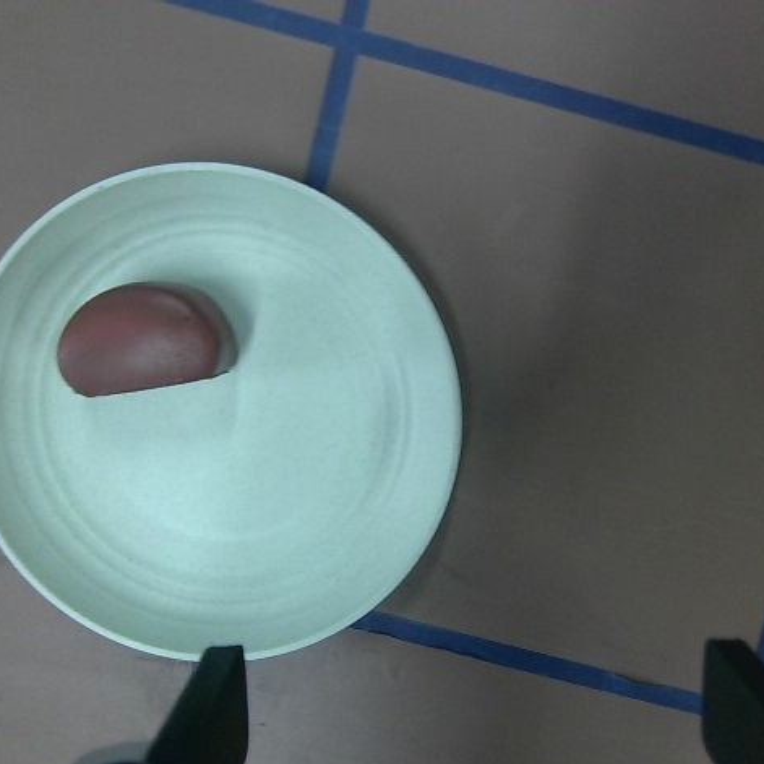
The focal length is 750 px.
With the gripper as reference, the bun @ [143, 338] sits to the left.
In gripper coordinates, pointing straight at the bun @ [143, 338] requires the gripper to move up.
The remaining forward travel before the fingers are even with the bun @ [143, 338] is 12.5cm.
